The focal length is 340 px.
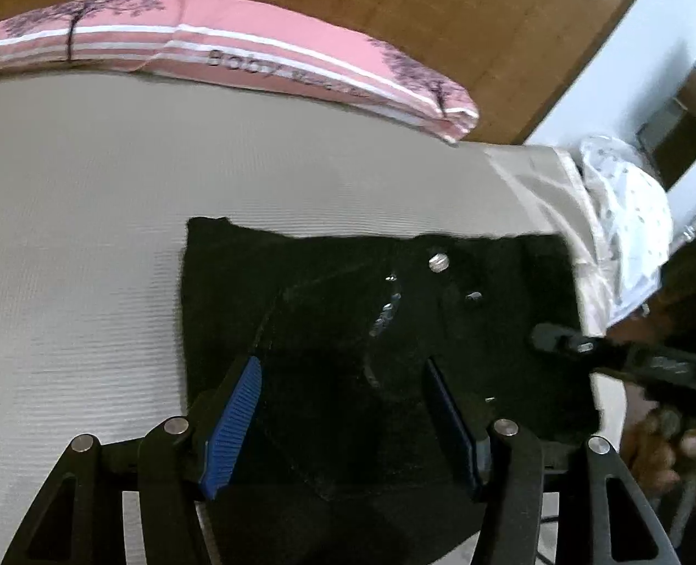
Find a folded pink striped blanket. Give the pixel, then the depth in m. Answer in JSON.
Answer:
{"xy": [229, 49], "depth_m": 0.325}

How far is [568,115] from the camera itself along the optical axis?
0.789 metres

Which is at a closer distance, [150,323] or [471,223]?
[150,323]

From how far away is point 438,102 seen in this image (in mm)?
531

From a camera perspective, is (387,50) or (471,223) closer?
(471,223)

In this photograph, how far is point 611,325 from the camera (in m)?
0.826

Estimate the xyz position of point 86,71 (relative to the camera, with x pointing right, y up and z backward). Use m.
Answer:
(-0.332, 0.267, -0.268)

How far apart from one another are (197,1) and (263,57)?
0.416 ft

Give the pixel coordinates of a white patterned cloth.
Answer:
[629, 207]

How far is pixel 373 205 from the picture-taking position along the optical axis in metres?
0.348

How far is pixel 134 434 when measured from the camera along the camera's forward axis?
139 millimetres

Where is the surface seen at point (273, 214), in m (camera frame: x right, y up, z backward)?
(-0.062, 0.057, -0.275)

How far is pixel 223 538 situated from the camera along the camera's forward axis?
120 mm

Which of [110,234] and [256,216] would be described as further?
[256,216]

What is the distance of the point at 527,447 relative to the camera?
76 mm

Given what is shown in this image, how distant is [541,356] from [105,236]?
29.5 cm

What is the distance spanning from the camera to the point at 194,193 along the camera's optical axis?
0.247 meters

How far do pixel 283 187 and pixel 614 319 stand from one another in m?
1.074

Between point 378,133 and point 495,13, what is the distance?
435 millimetres

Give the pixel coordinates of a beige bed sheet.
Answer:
(37, 229)
